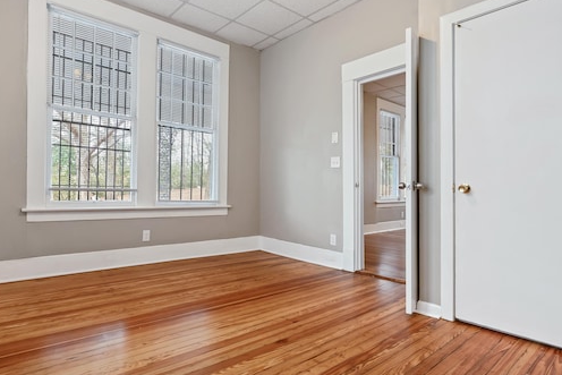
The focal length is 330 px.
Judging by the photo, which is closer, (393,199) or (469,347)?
(469,347)

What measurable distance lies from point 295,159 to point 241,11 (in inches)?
72.6

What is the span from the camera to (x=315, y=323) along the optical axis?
7.10 feet

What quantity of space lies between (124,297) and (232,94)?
9.64 feet

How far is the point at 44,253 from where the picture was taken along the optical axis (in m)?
3.03

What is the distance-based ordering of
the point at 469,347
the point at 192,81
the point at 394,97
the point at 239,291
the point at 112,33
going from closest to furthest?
the point at 469,347 < the point at 239,291 < the point at 112,33 < the point at 192,81 < the point at 394,97

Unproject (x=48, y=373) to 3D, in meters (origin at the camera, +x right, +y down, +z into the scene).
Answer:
(-1.07, 0.85, 1.47)

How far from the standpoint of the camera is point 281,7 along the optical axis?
3614 mm

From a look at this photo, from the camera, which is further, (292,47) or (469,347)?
(292,47)

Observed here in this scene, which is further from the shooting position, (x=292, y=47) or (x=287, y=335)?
(x=292, y=47)

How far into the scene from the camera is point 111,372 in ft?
4.93

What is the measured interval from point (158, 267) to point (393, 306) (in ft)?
7.85

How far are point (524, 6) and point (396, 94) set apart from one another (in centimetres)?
470

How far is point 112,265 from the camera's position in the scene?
11.3 feet

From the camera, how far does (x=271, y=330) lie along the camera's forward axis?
203 cm

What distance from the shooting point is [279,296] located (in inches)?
106

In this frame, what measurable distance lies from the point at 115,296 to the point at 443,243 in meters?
2.49

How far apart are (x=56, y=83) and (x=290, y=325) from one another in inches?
124

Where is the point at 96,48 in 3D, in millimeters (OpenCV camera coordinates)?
(-1967, -1487, 3375)

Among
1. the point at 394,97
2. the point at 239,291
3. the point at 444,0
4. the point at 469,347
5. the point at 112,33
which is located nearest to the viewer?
the point at 469,347

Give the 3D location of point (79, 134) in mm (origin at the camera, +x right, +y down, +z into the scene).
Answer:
(-2084, -552, 3280)

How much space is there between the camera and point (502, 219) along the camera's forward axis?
208 centimetres

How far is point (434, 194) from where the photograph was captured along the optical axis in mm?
2365
